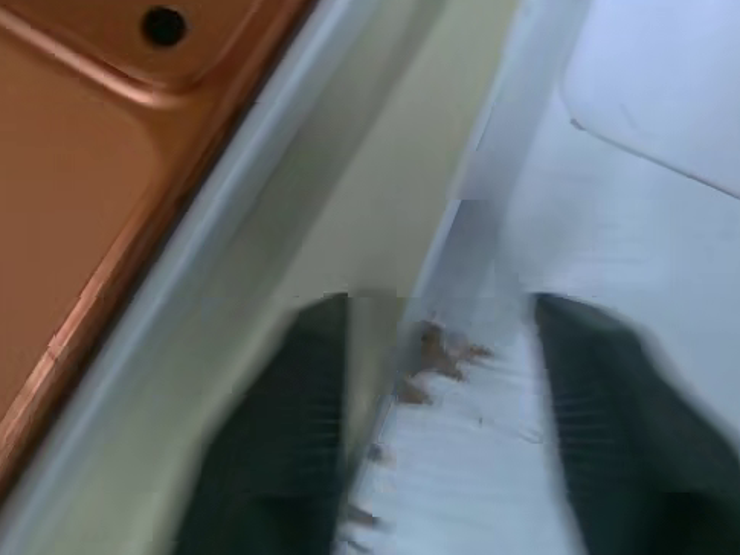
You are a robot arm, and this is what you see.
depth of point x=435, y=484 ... 11 centimeters
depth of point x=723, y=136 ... 11 centimeters
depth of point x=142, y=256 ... 9 centimeters
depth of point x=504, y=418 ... 11 centimeters
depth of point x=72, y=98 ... 9 centimeters
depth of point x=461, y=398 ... 10 centimeters
